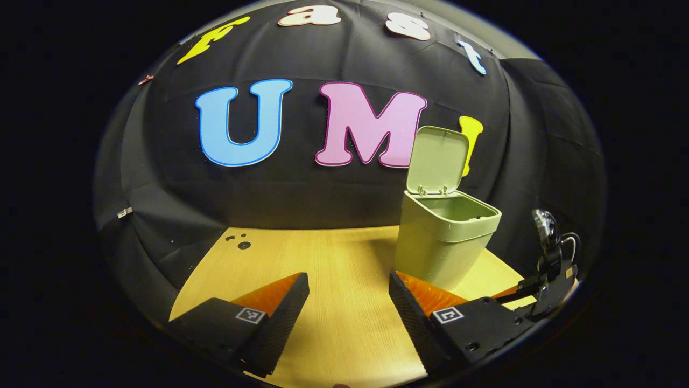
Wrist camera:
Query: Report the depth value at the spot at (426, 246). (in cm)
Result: Around 30.8 cm.
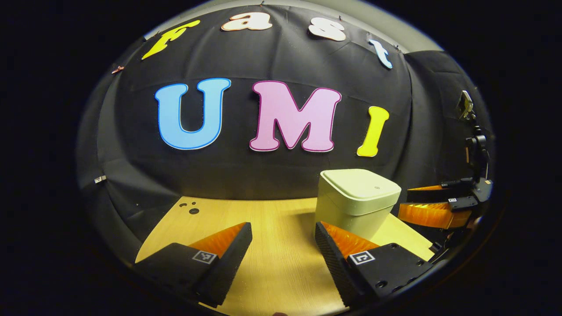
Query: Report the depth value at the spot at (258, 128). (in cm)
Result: Around 49.8 cm.
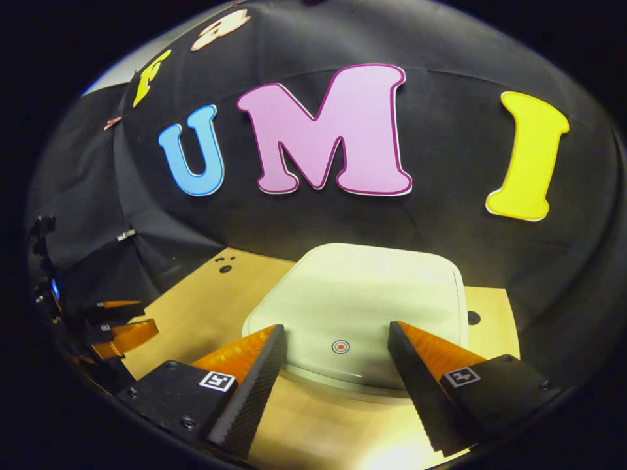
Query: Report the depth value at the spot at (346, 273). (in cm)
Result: Around 22.9 cm.
